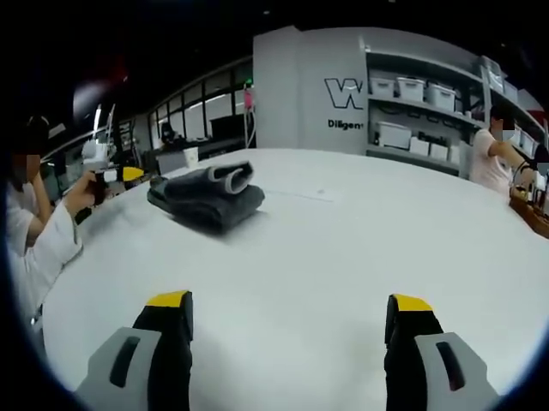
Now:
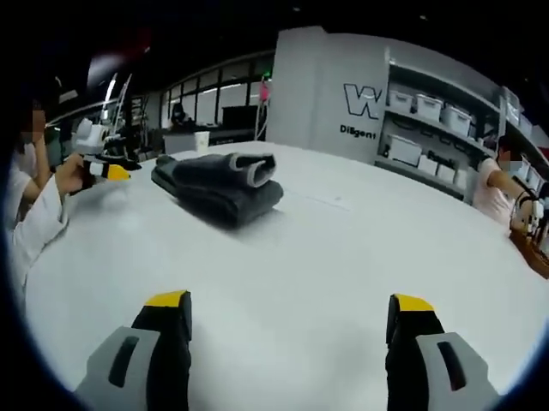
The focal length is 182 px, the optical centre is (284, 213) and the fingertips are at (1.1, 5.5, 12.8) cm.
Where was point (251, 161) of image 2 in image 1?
[228, 171]
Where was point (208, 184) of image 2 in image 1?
[194, 197]
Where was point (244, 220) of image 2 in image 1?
[229, 225]
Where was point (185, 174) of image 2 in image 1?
[174, 191]
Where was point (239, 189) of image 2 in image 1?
[219, 197]
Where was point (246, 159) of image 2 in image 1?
[223, 170]
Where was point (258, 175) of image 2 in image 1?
[236, 183]
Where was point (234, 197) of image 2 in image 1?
[216, 205]
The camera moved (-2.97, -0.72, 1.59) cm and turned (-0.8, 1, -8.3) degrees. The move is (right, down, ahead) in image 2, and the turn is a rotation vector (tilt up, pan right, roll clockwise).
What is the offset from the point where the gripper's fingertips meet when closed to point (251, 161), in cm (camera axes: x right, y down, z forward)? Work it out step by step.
Match in image 1: (228, 171)
Lens distortion: small
Corrected for the turn = (228, 171) rotated by (0.8, -1, 8.3) degrees = (231, 160)
Disparity in x = 231 − 251 = -20 px
Pixels from centre = 231 − 284 = -53 px
Depth = (focal length × move right − pixels from centre × move ahead) / disparity = (182 × (-2.97) − (-53) × 1.59) / (-20) = (-540.54 − (-84.27)) / (-20) = -456.27 / (-20) = 22.8 cm
Right of the camera ≈ -4.4 cm
Down from the camera ≈ -6.8 cm
Offset = (right, down, depth) − fingertips = (-4.4, -6.8, 22.8) − (1.1, 5.5, 12.8) = (-5.5, -12.3, 10.0) cm
Would the fingertips close on that exact spot? no
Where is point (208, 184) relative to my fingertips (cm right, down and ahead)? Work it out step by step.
Match in image 1: (194, 197)
Lens distortion: too large to triangulate
Estimated depth ≈ 22.5 cm
Right of the camera ≈ -10.2 cm
Down from the camera ≈ -3.9 cm
Offset = (right, down, depth) − fingertips = (-10.2, -3.9, 22.5) − (1.1, 5.5, 12.8) = (-11.3, -9.4, 9.7) cm
Would the fingertips close on that exact spot? no
